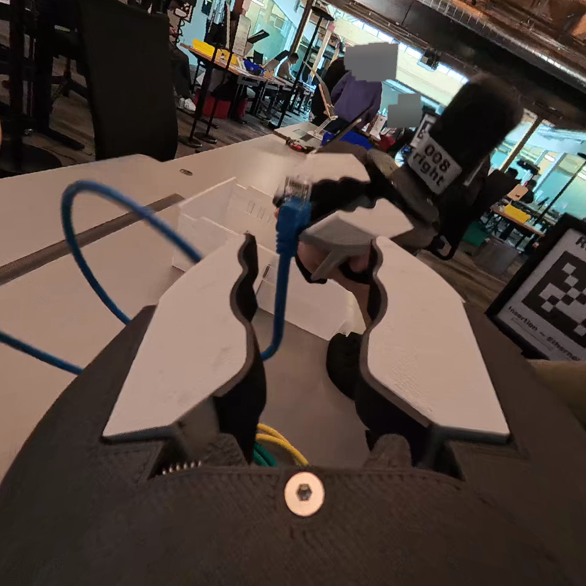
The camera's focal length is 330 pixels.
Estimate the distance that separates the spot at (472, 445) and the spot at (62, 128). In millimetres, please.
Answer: 3109mm
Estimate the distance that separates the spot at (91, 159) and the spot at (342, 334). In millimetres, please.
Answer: 2377mm
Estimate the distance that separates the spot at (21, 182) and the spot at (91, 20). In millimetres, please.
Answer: 476mm
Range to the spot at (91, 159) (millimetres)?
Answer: 2207mm
